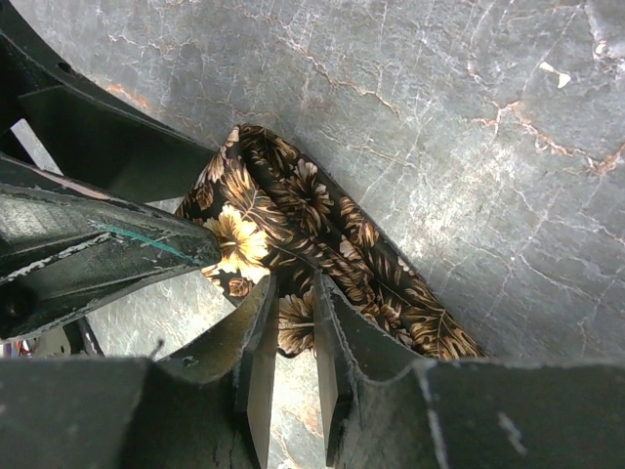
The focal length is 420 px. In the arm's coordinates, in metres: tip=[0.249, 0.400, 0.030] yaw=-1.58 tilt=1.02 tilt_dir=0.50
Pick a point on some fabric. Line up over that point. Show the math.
Fabric: pixel (291, 229)
Going straight down, the gripper lands at: (295, 283)
Gap right in the picture ~ 0.004 m
Gap up in the picture ~ 0.019 m
Picture right, in the arm's axes = (cos(yaw), sin(yaw)) = (cos(-1.58), sin(-1.58)) = (-0.009, -1.000)
Picture up, in the arm's axes = (-sin(yaw), cos(yaw)) = (1.000, -0.009)
Move = gap right * picture right + gap up * picture up = 0.004 * (-0.009, -1.000) + 0.019 * (1.000, -0.009) = (0.019, -0.004) m
Goal = tip + move = (0.249, 0.400) + (0.019, -0.004) = (0.268, 0.396) m
Distance to move = sqrt(0.019**2 + (-0.004)**2) = 0.019 m
Lined up already (within 0.02 m)? 0.019 < 0.02, so yes
